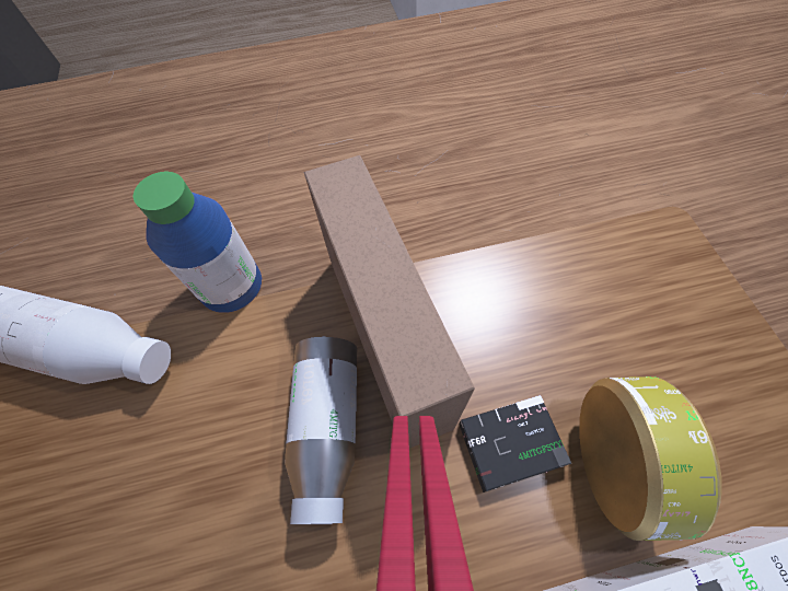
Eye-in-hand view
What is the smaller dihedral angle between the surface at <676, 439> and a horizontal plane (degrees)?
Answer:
1
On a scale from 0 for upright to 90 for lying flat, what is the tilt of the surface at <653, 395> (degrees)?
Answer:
55
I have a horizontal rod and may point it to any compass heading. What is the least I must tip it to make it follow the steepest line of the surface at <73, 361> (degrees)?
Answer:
47
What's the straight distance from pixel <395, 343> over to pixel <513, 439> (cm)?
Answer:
12.1
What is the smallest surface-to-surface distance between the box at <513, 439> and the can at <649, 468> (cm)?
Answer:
1.1
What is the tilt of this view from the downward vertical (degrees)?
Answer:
28
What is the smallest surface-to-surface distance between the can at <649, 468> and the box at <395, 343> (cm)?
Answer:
8.1
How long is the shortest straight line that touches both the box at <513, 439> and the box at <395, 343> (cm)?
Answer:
0.5
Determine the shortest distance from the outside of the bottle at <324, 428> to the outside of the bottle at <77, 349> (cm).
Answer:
9.2
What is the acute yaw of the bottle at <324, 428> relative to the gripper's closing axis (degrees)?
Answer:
89
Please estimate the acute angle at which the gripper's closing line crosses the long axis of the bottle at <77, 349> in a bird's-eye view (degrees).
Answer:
14
